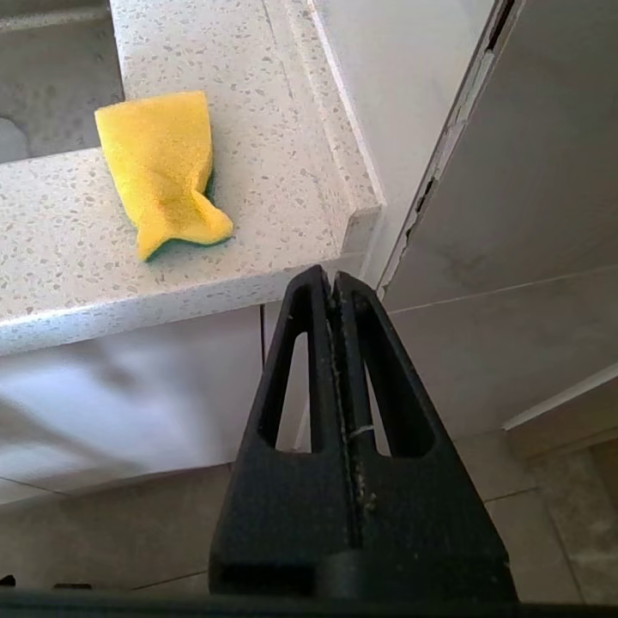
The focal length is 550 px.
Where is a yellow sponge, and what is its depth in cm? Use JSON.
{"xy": [155, 130], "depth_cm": 28.1}
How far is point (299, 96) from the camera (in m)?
0.307
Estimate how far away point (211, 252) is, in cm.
26.9
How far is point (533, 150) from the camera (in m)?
0.214
